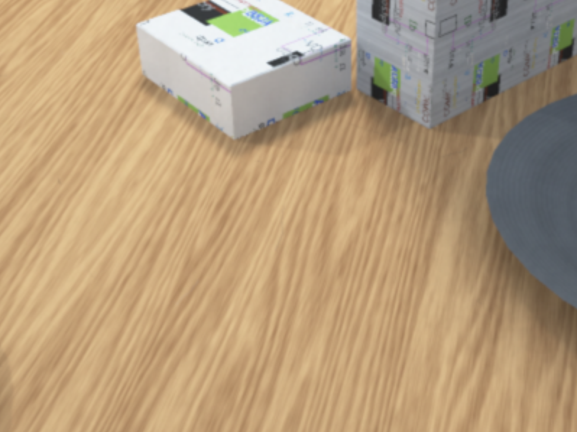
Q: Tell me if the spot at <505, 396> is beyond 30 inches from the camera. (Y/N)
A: N
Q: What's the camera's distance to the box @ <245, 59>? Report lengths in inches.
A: 19.5 inches
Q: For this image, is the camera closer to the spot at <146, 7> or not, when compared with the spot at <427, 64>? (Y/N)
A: N
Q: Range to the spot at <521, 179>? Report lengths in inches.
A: 17.2 inches
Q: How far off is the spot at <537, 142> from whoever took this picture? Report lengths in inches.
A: 18.0 inches
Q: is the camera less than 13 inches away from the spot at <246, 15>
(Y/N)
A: N
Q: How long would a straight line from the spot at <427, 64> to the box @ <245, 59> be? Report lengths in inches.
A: 3.5 inches
